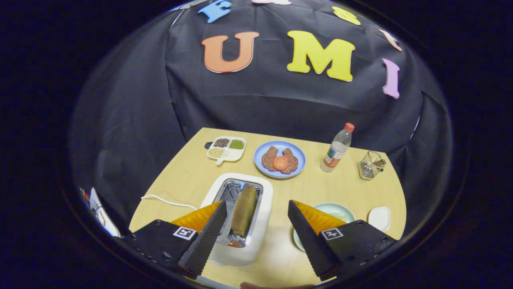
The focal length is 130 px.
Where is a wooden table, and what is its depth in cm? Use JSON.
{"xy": [188, 176], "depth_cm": 41.8}
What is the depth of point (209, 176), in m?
0.43
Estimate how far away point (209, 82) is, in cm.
57.7
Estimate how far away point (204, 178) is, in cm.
42.2
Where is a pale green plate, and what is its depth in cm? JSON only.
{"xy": [336, 208], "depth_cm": 30.1}
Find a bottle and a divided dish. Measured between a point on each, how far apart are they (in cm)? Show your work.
Bottle: at (338, 147), depth ~ 38.2 cm
Divided dish: at (226, 149), depth ~ 52.5 cm
Difference in the image plane ~ 40.4 cm
Depth difference = 52.5 - 38.2 = 14.3 cm
Total distance = sqrt(difference in the image plane**2 + depth difference**2) = sqrt(40.4**2 + 14.3**2) = 42.9 cm
